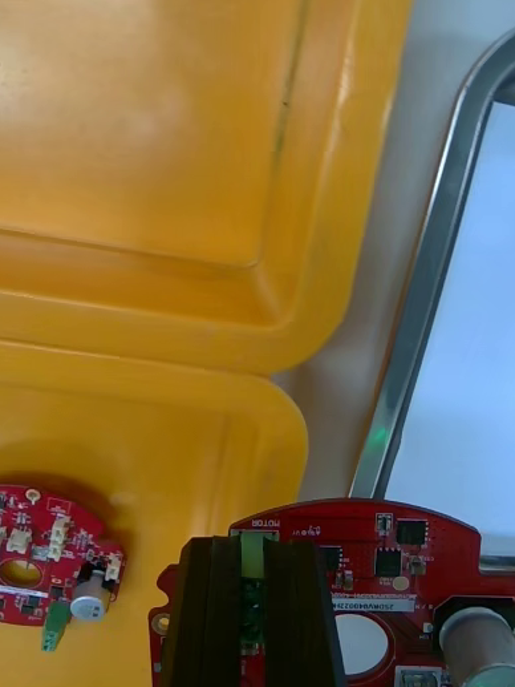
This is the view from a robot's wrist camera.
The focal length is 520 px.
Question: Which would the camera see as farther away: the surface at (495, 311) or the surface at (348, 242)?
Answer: The surface at (495, 311).

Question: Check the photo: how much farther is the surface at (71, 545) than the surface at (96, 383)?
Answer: Roughly 77 mm.

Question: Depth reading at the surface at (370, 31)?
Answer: Roughly 133 mm.

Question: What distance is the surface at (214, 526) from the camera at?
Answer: Roughly 248 mm.

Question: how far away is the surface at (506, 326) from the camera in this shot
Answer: Roughly 234 mm.

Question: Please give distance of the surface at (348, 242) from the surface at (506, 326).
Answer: Roughly 120 mm.

